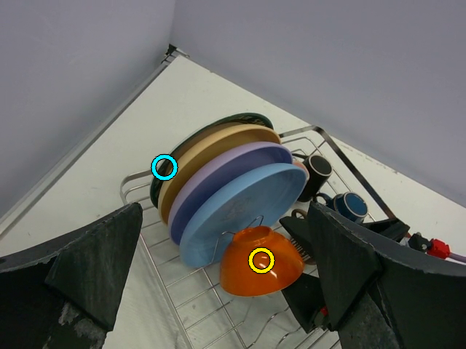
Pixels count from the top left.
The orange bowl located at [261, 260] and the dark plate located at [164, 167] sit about 16.2 cm from each other.
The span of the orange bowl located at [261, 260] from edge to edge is 10.5 cm.
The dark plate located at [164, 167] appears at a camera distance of 32.7 cm.
